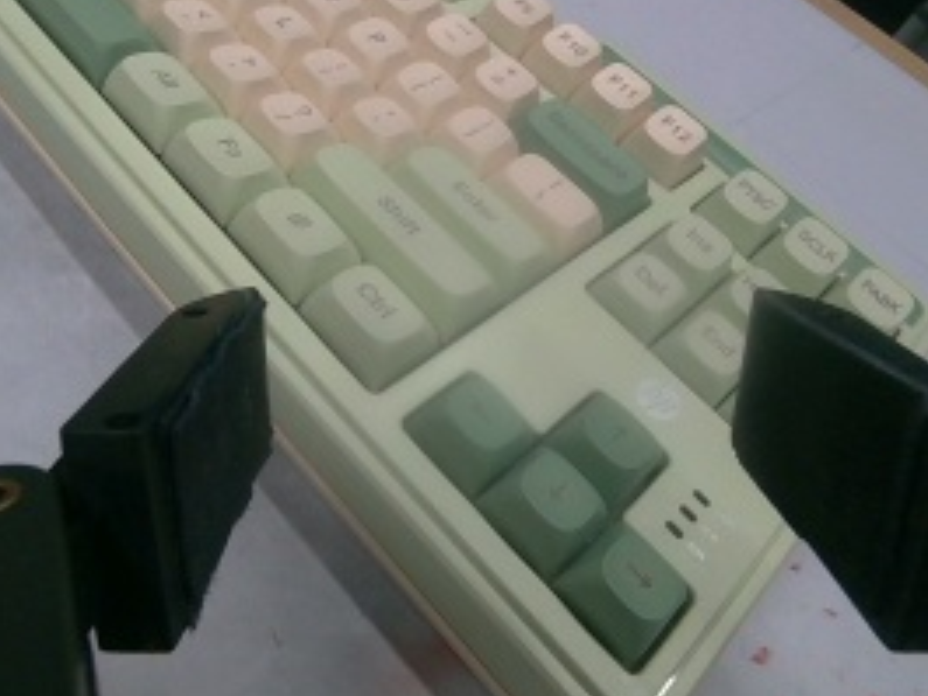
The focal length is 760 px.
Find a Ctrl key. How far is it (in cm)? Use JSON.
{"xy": [358, 309], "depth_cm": 14.3}
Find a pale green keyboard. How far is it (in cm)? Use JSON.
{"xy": [344, 134], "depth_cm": 17.6}
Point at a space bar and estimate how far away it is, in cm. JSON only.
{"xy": [96, 29], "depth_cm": 16.8}
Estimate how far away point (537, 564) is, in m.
0.129
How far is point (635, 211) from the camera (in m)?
0.188
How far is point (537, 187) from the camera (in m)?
0.177
